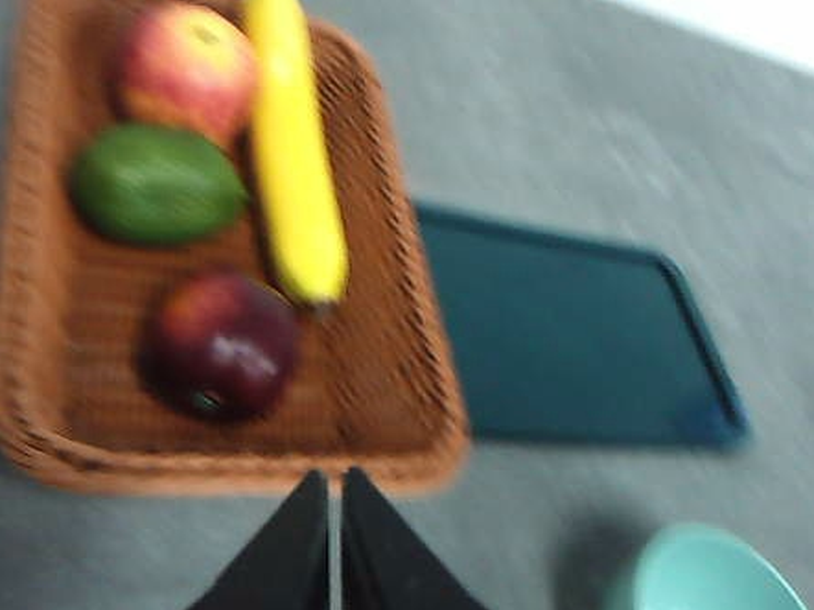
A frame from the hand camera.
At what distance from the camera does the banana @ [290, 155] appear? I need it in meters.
0.424
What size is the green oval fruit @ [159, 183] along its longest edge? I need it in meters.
0.078
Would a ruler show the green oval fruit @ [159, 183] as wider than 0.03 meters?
yes
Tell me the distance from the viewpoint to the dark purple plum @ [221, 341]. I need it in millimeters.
337
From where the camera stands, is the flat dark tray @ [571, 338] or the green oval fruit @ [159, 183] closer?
green oval fruit
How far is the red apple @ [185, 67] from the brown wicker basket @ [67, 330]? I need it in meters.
0.136
